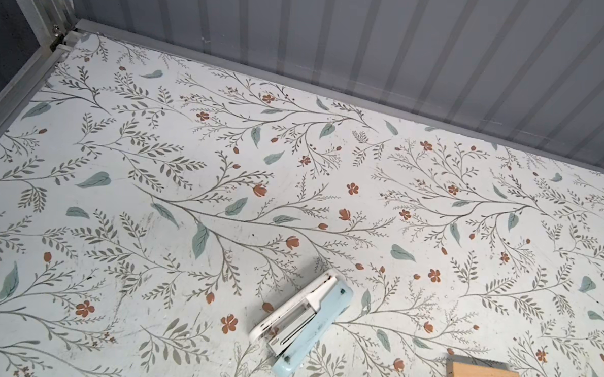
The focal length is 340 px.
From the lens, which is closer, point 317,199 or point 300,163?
point 317,199

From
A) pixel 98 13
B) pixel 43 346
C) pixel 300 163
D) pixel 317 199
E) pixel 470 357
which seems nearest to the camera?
pixel 43 346

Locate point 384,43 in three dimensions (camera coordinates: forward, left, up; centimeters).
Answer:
(49.3, -11.9, 18.8)

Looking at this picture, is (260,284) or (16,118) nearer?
(260,284)

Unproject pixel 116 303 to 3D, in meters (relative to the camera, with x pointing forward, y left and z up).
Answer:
(0.330, 0.172, -0.102)

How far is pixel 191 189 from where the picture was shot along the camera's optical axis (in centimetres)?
40.7

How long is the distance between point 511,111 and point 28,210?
639 mm

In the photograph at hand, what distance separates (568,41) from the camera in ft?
1.419

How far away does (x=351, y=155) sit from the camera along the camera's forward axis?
1.543 ft

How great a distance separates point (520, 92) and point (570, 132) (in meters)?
0.122

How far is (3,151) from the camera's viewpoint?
402 mm

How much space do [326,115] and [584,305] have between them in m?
0.413

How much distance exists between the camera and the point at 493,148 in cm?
51.8

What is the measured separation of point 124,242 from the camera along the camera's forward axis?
36.3cm

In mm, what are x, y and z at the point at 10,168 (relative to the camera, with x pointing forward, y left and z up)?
(392, 302, 16)

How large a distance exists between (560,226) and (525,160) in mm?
113

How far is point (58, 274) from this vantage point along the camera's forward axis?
0.338 metres

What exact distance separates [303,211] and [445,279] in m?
0.185

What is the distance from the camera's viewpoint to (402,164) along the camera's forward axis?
0.473m

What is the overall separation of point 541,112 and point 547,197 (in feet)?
0.423

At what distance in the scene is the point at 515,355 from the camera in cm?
34.4

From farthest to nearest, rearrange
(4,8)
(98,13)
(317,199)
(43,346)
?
(98,13), (4,8), (317,199), (43,346)
